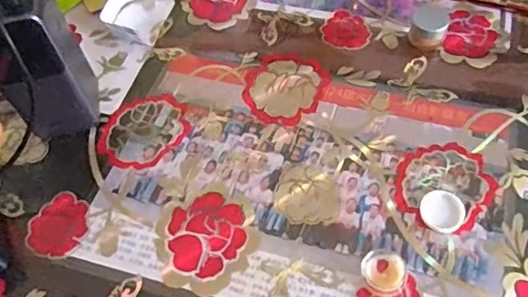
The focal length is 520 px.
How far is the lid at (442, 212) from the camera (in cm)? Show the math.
Edge pixels: (419, 212), (466, 212)
Actual size ≈ 3.4 cm
Apparent size = 466 - 419 = 47 px
Distance = focal length * actual size / apparent size = 520 * 3.4 / 47 = 37.6 cm
